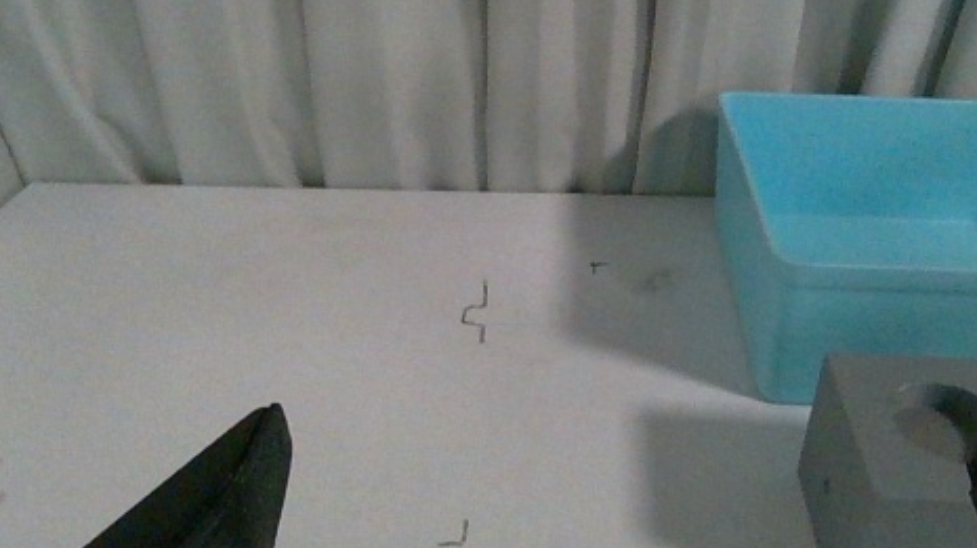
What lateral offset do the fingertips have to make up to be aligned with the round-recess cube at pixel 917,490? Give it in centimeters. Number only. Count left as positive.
-13.8
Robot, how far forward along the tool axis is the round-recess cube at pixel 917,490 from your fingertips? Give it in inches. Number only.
6.0
